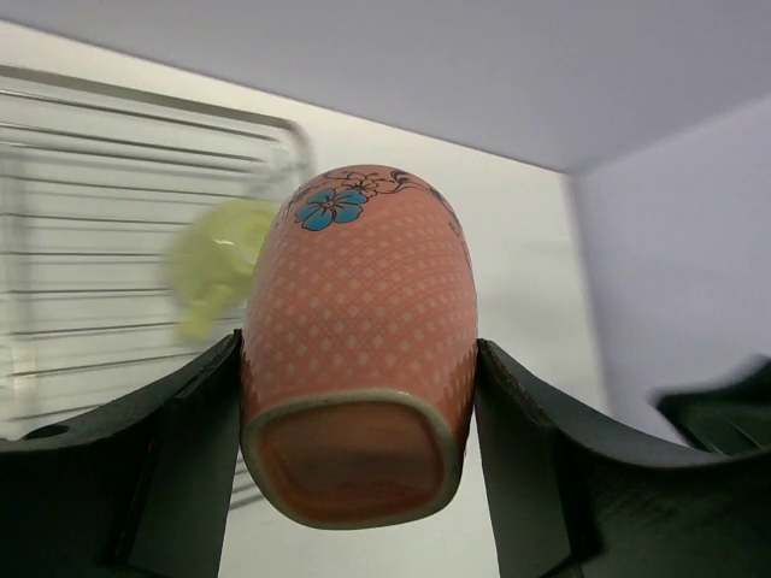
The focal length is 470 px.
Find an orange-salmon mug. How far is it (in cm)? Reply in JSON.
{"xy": [359, 352], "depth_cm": 10.9}
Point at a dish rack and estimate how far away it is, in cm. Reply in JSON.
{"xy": [111, 167], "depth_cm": 42.2}
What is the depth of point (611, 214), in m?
0.899
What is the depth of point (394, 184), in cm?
15.6
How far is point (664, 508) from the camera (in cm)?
5.1
